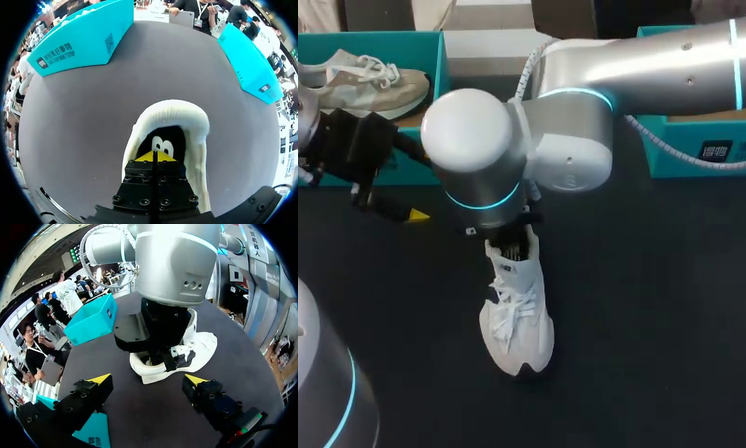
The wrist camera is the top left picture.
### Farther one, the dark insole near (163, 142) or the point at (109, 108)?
point at (109, 108)

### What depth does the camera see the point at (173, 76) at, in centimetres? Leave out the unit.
20.0

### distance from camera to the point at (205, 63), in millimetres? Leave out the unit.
231

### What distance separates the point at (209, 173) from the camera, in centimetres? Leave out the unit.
15.1

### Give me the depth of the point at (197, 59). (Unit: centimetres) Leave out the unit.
23.1

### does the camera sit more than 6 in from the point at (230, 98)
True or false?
true

